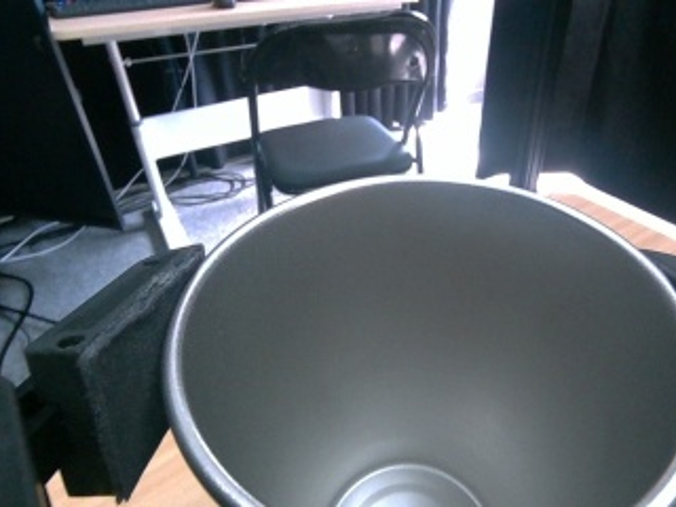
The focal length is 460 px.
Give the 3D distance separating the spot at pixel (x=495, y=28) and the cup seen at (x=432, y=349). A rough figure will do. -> 5ft
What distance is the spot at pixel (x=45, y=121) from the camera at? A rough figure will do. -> 5ft
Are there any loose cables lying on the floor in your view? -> Yes, on the left.
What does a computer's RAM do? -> Temporarily holds data in use.
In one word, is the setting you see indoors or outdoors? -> Indoors
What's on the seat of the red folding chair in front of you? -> The folding chair is black, not red, and its seat is empty.
